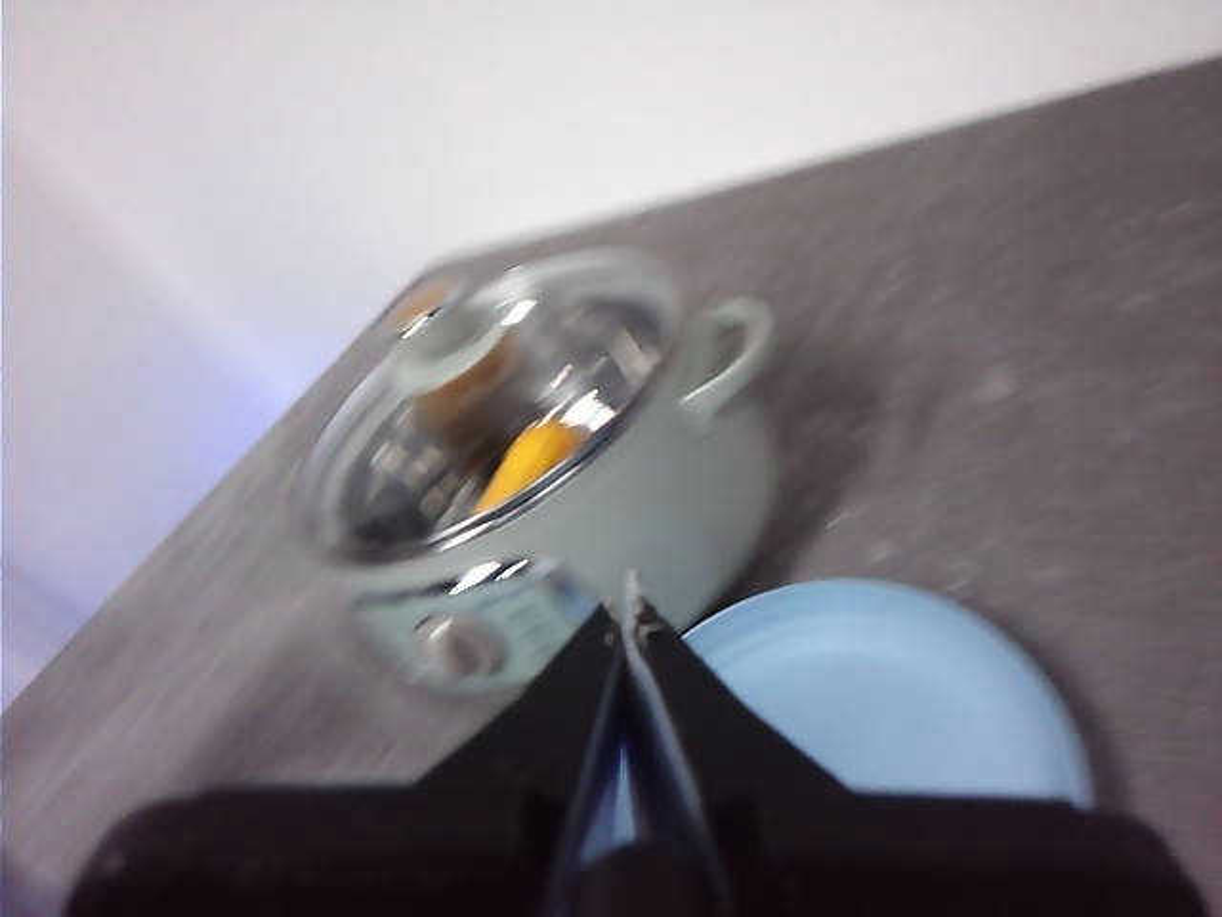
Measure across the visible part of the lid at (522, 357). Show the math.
True size ≈ 23.0 cm
Opposite edges: (307, 519), (651, 261)
Size in the image = sqrt((651 - 307)^2 + (519 - 261)^2) = 430 px
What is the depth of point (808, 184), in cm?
76.0
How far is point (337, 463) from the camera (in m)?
0.496
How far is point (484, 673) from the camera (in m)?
0.397
